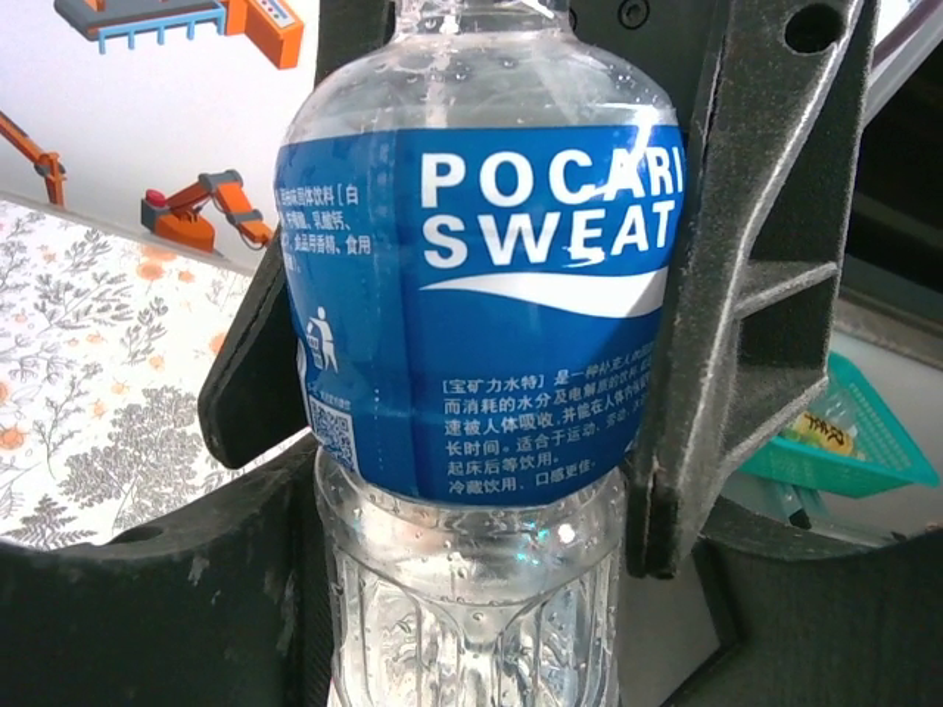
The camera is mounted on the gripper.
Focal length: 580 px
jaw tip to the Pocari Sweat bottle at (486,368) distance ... 3.0 in
